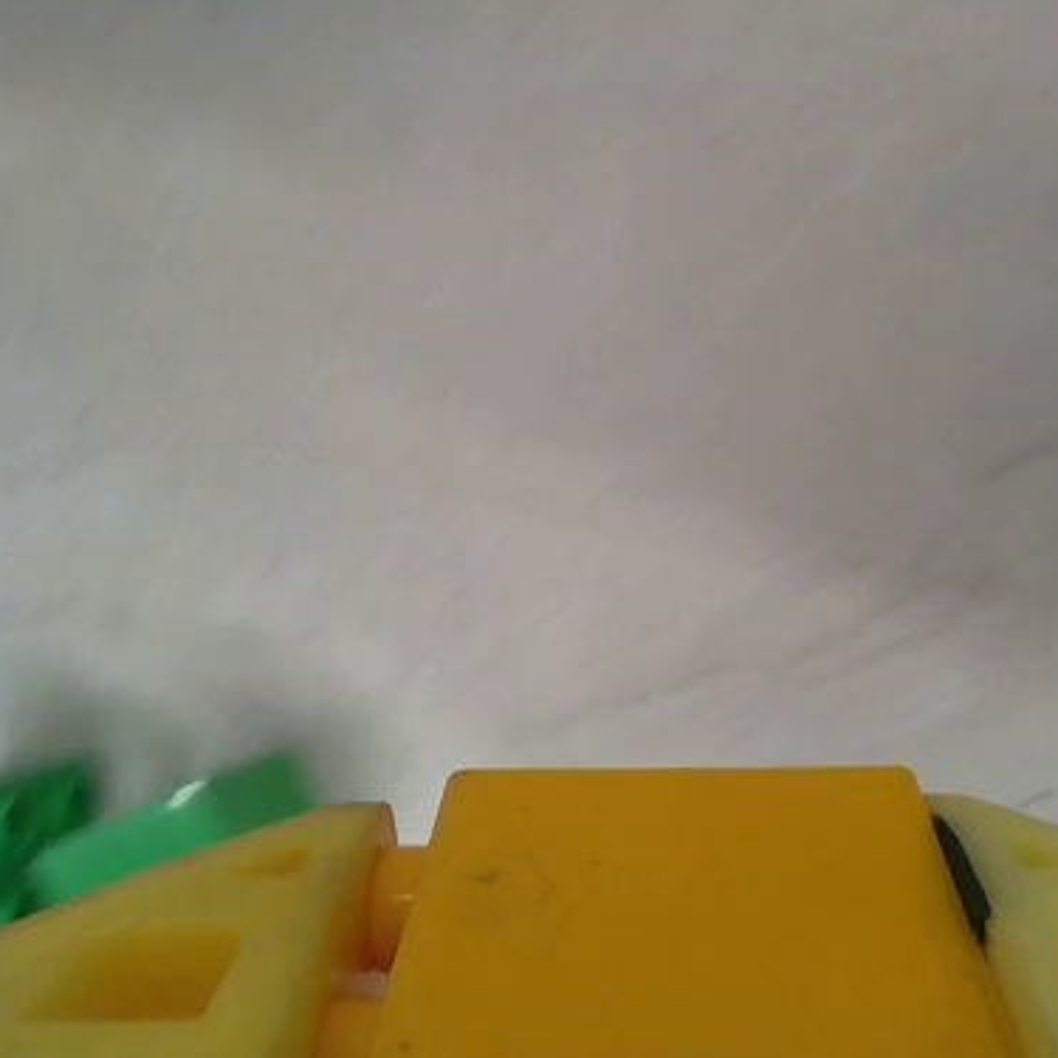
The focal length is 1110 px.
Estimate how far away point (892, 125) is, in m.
0.192
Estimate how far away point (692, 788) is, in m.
0.087
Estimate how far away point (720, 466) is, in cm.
19.3
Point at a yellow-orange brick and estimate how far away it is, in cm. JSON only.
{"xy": [675, 1008], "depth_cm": 6.7}
